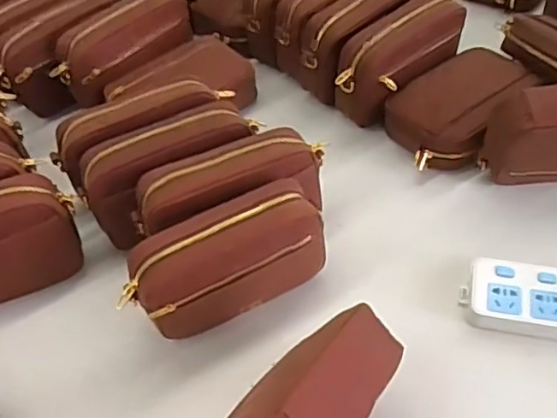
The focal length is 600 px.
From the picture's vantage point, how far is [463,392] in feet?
1.830

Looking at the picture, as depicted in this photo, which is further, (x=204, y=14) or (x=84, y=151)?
(x=204, y=14)

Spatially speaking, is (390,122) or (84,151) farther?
(390,122)

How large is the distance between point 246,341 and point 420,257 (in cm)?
21.1

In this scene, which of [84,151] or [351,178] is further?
[351,178]

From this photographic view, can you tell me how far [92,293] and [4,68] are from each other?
1.121 ft

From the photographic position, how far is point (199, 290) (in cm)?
56.3

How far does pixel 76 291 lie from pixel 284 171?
0.266m

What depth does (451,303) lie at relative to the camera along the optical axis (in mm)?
626

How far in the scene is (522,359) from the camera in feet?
1.862

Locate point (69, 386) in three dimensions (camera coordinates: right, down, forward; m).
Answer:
(-0.205, 0.175, 0.598)

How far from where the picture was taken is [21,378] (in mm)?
608

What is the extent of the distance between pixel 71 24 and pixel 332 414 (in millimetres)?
627

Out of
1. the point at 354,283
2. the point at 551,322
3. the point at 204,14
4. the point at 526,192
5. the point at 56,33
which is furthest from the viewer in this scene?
the point at 204,14

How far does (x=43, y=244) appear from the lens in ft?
2.103

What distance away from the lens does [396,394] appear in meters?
0.560

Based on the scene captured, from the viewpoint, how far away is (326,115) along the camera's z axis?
82.1 centimetres

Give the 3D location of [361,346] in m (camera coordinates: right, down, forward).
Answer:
(0.067, 0.111, 0.483)

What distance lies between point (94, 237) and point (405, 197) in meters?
0.368

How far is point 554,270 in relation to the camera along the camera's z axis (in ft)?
2.001

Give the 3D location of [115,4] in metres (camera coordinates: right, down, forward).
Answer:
(-0.218, -0.273, 0.811)

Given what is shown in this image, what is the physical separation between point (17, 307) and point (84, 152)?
0.183 metres

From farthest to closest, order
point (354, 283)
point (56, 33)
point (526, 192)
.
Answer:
point (56, 33) → point (526, 192) → point (354, 283)
